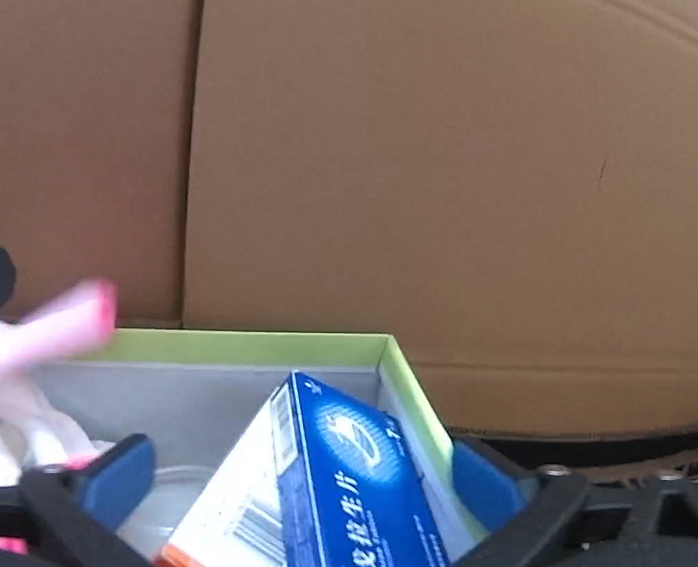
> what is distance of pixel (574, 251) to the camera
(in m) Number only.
0.271
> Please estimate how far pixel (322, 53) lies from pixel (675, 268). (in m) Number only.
0.244
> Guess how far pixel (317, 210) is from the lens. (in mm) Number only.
247
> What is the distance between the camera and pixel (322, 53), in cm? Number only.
22.3
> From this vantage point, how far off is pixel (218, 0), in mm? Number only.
208
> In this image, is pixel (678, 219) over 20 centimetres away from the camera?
yes
